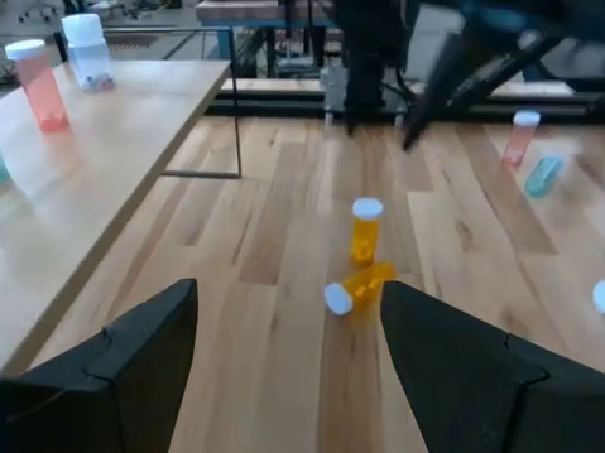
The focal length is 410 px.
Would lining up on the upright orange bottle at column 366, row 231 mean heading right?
yes
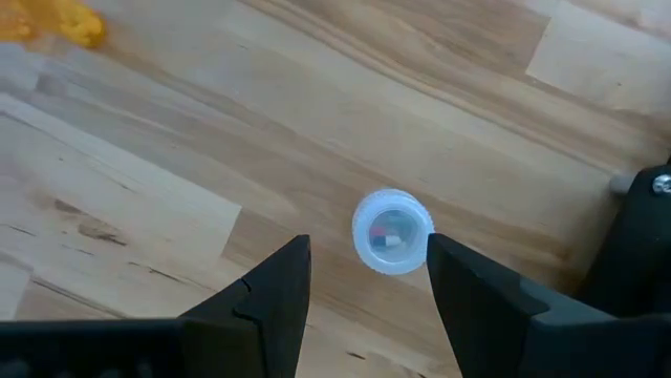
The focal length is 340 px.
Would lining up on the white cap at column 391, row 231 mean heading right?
yes
